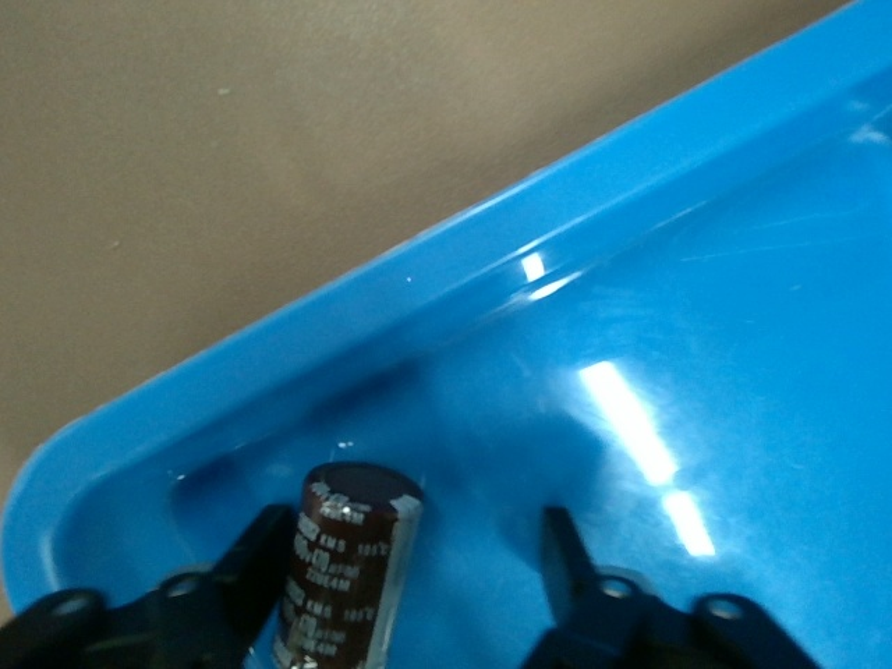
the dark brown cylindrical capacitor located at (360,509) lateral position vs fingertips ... Left by 0.010 metres
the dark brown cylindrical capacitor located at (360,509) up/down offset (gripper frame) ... Up by 0.028 metres
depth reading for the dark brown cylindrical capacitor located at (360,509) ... 0.120 metres
